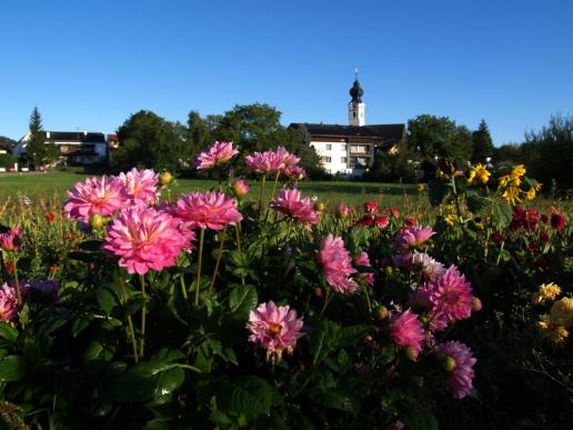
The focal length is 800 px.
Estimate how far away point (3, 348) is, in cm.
170.8
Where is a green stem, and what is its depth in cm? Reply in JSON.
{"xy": [129, 321], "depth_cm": 169.3}
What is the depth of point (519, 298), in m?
1.89
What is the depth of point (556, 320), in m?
1.78
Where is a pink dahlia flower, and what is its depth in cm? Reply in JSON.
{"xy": [144, 239], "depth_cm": 167.4}
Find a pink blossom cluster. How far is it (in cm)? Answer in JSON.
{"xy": [111, 193], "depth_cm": 169.7}
